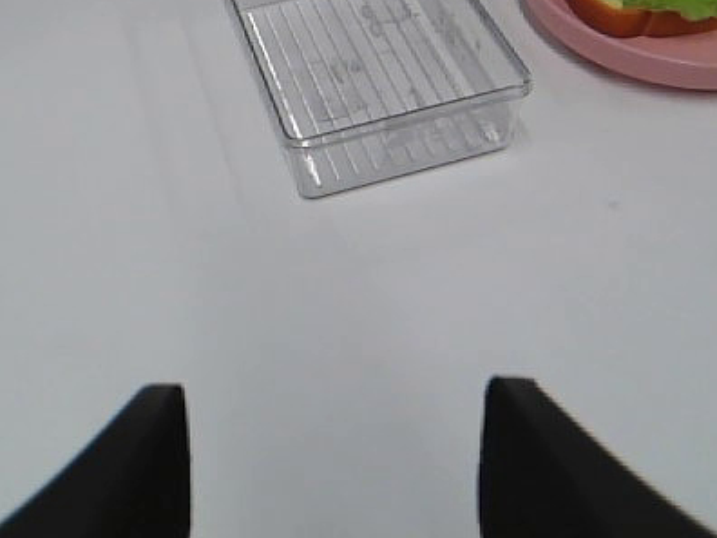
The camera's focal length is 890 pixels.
Depth reading at point (696, 328)?
1) 814 mm
2) 422 mm
2
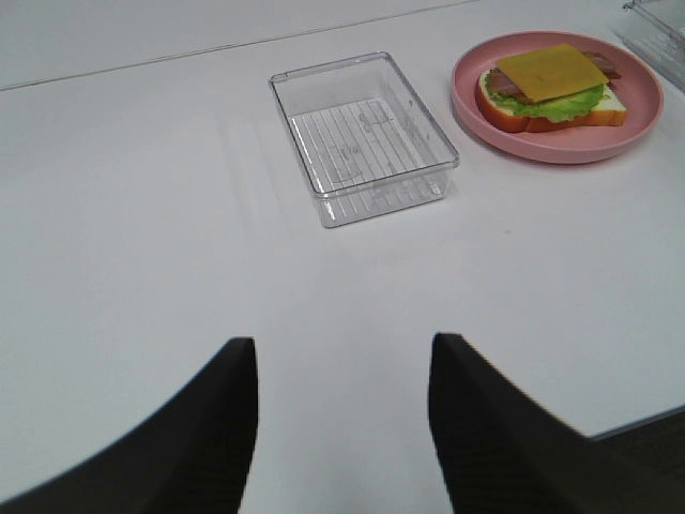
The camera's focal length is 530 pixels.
Depth reading at point (247, 459)?
1) 72 mm
2) 264 mm
3) 111 mm
4) 171 mm
3
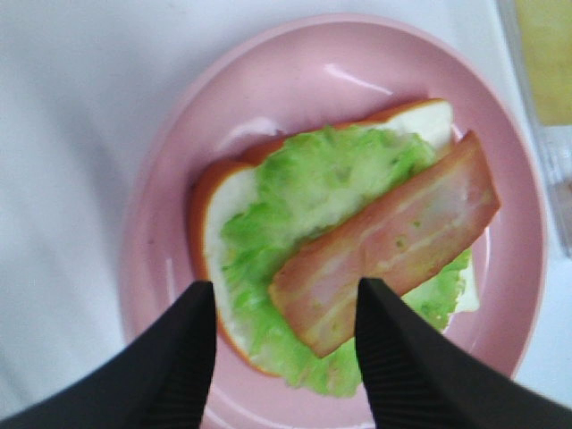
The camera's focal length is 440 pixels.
Depth reading at point (484, 20)?
1) 250 mm
2) 59 mm
3) 121 mm
1
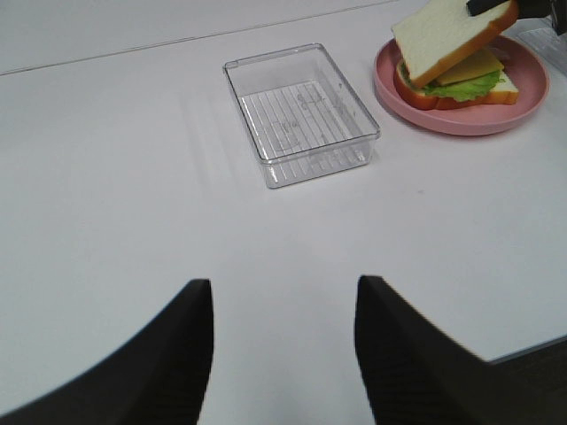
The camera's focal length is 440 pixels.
Depth reading at point (57, 345)?
1) 677 mm
2) 1233 mm
3) 2243 mm
4) 372 mm
4
